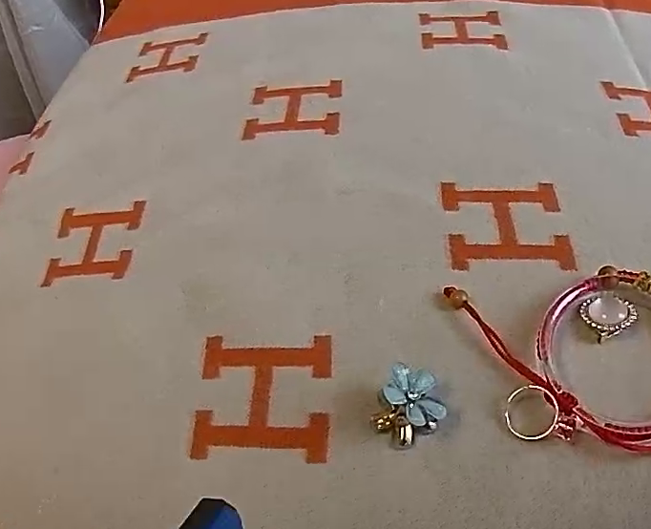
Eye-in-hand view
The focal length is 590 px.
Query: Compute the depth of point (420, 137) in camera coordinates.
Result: roughly 25.0 centimeters
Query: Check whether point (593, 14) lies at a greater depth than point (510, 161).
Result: yes
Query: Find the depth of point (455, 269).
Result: roughly 20.3 centimeters
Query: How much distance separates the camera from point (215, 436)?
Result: roughly 18.0 centimeters
